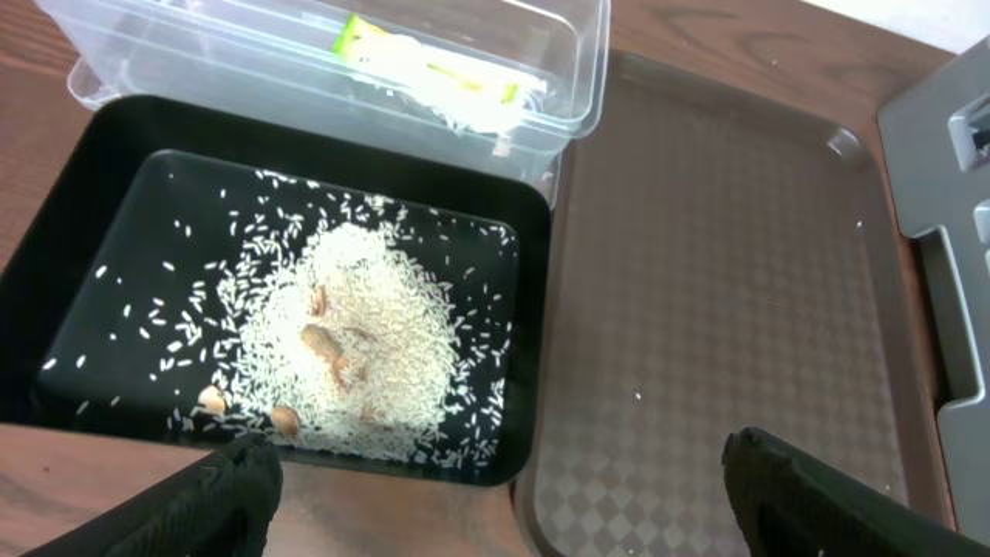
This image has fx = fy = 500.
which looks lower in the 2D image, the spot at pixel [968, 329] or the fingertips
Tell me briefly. In the 2D image, the fingertips appear lower than the spot at pixel [968, 329].
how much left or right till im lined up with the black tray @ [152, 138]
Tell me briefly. 21.5 cm to the left, roughly.
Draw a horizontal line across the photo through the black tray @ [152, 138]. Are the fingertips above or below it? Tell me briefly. The fingertips appear below the black tray @ [152, 138] in the photo.
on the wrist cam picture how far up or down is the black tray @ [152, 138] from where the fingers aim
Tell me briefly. Moving 1.5 cm up aligns it.
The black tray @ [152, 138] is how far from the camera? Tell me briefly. Roughly 30.9 cm from the viewpoint.
